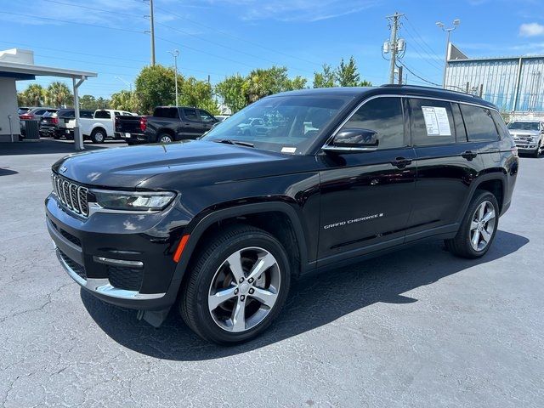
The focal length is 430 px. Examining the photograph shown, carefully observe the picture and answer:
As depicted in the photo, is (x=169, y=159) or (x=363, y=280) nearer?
(x=169, y=159)

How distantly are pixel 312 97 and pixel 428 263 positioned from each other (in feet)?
7.89

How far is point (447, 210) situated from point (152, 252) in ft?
10.5

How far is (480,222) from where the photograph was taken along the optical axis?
16.4 feet

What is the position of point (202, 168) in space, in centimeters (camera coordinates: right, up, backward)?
(-46, 23, -281)

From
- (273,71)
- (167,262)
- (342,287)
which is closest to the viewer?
(167,262)

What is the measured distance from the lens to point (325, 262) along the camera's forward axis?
3469 millimetres

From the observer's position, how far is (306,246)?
3.26 metres

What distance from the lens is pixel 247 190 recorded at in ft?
9.42

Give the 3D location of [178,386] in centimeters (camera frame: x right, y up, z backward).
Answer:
(-57, -111, -260)

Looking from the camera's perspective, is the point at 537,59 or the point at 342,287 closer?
the point at 342,287

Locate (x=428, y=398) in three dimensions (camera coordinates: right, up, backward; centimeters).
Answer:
(94, -116, -256)

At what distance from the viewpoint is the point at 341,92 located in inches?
153

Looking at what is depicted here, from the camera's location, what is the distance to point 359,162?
11.6ft

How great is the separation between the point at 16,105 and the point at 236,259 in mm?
23257

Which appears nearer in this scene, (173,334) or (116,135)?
(173,334)

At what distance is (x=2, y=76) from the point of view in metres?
20.7

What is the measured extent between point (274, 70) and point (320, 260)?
179 feet

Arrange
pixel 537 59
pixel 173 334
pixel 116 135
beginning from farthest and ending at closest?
1. pixel 537 59
2. pixel 116 135
3. pixel 173 334

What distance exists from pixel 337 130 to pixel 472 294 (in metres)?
2.12

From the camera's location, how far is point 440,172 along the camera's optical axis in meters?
4.26

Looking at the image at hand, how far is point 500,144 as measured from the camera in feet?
16.9

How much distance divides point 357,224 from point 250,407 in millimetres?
1729
